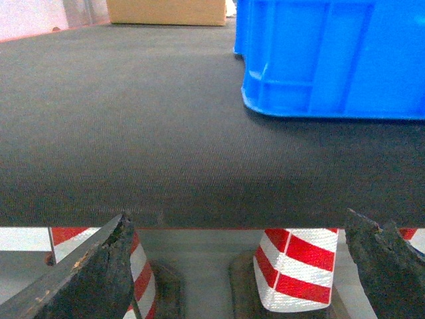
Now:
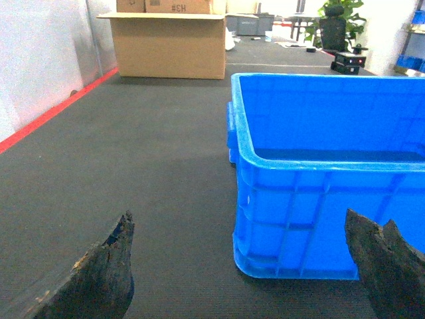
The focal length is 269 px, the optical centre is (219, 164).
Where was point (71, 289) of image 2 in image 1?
on the gripper
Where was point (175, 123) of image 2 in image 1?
[170, 41]
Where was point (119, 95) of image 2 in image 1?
[108, 30]
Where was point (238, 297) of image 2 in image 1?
[255, 132]
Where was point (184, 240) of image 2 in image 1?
[176, 95]
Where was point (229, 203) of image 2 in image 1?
[236, 75]
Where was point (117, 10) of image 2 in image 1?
out of view
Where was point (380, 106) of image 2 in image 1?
out of view
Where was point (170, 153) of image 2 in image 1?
[162, 53]
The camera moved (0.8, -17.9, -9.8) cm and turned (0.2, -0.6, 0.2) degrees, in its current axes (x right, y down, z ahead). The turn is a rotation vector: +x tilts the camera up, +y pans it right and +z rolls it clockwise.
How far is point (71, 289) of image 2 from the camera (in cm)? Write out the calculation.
Same point in image 1: it moves with the camera, so can't triangulate
Depth by eye ≈ 6.9 cm
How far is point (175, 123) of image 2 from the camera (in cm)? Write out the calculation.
Same point in image 1: (170, 41)
Lens distortion: small
With the camera's turn undone = (170, 41) rotated by (-0.2, 0.6, -0.2) degrees = (173, 43)
Shift in y = 43 - 123 = -80 px
Pixels from centre = 43 - 164 = -121 px
Depth = (focal length · move down - pixels from centre · move ahead) / shift = (269 · (-17.9) - (-121) · (-9.8)) / (-80) = (-4815.1 - 1185.8) / (-80) = -6000.9 / (-80) = 75.0 cm
